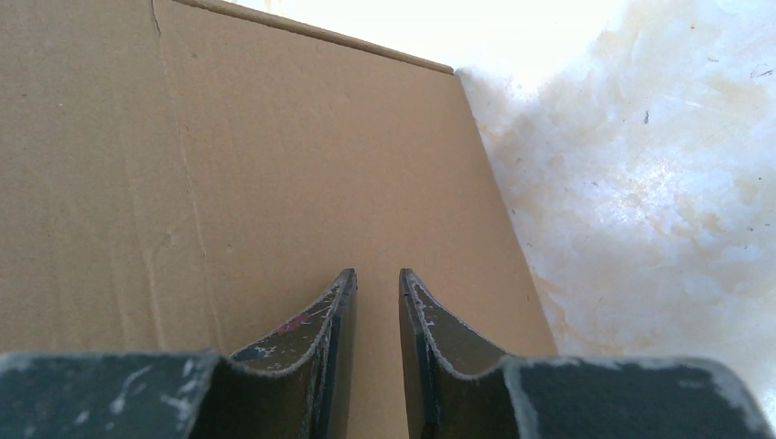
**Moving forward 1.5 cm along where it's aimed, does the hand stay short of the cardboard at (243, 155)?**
yes

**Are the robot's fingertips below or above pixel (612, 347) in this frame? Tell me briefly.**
In the frame, the robot's fingertips are above pixel (612, 347).

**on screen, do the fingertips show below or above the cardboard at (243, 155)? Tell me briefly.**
In the shot, the fingertips are below the cardboard at (243, 155).

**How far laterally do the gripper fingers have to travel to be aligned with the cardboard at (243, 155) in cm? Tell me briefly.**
4.9 cm to the left.

